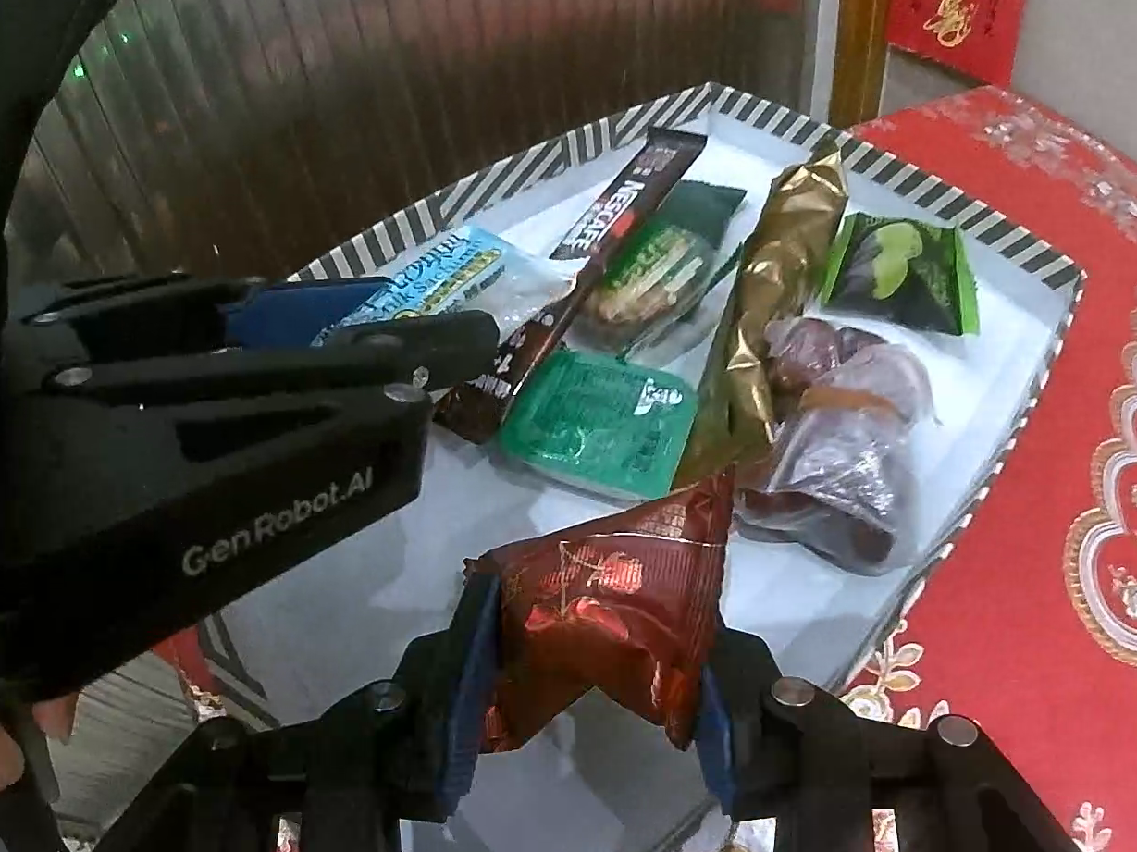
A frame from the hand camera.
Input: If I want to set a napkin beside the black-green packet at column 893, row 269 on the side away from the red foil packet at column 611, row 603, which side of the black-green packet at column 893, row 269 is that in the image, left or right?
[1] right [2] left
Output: 1
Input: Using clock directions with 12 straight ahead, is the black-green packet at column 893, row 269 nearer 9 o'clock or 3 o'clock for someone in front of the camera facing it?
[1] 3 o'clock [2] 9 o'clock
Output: 2
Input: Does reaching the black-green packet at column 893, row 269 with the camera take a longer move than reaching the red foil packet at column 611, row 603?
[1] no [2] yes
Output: 2
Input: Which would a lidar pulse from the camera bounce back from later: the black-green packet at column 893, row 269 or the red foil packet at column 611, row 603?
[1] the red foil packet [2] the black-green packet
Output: 2
